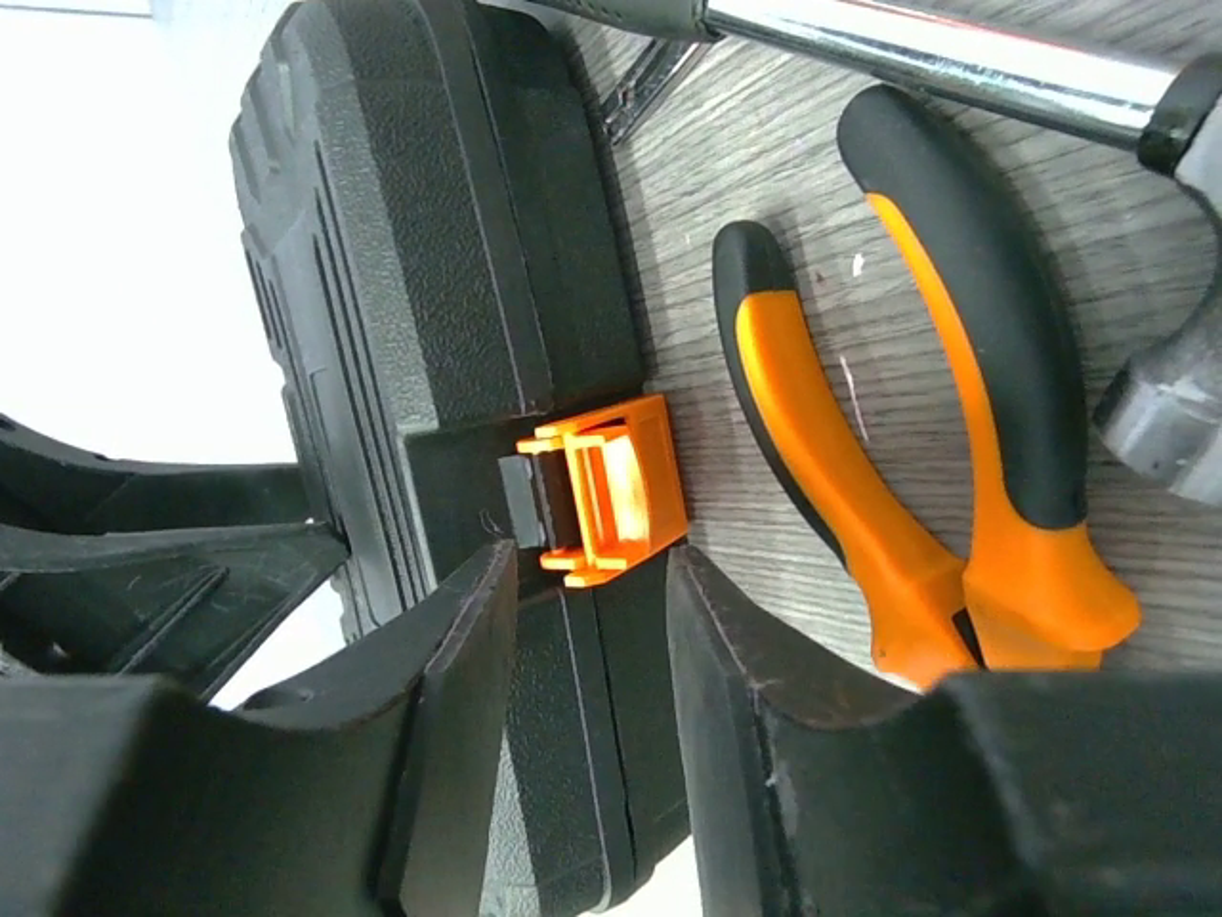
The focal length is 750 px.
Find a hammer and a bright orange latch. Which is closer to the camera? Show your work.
Hammer: pixel (1156, 109), depth ~ 8.3 cm
Bright orange latch: pixel (617, 447), depth ~ 16.5 cm
Comparison: 8.3 < 16.5
Closer to the camera: hammer
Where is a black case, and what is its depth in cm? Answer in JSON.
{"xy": [430, 239], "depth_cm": 15.4}
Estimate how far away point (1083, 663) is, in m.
0.105
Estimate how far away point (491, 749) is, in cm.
11.6
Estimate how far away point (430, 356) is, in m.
0.155
